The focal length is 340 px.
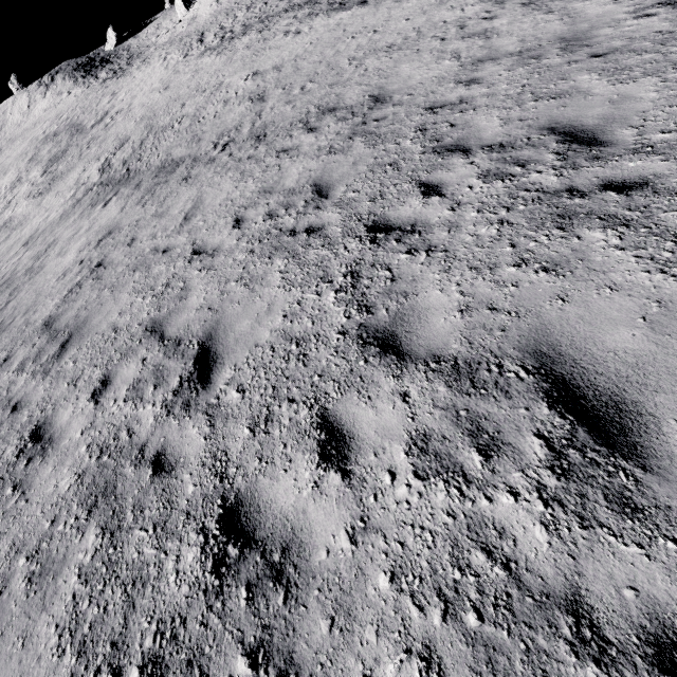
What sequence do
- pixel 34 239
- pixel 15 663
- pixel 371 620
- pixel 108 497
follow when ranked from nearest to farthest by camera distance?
pixel 371 620, pixel 15 663, pixel 108 497, pixel 34 239

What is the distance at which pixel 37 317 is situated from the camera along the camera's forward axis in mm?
8289

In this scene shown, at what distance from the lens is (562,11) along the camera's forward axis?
7.78 meters

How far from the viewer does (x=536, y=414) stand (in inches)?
99.0

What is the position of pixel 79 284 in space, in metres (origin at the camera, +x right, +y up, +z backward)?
(-6.67, 1.40, -8.73)

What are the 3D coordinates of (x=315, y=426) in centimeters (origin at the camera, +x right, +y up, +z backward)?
(-21, -83, -319)

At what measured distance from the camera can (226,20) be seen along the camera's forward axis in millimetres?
31688

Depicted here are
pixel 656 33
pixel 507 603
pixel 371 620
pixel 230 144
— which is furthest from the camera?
pixel 230 144

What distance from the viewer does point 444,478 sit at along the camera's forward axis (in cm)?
247

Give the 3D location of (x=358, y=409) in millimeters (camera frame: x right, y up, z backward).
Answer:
(181, -662, -3137)

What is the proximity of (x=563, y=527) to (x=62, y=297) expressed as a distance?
10767 mm

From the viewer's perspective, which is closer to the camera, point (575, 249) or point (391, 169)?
point (575, 249)

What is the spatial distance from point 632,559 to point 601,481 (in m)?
0.41

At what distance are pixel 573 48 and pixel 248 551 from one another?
378 inches

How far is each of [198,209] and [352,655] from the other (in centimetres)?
932

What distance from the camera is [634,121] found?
4.33m

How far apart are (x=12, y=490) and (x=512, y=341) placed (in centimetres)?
609

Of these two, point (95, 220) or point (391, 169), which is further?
point (95, 220)

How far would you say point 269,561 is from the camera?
101 inches

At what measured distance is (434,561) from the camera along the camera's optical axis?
218 cm

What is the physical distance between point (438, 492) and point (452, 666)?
2.97 ft

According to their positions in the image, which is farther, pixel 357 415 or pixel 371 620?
pixel 357 415

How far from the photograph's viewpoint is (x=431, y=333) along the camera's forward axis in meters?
3.38
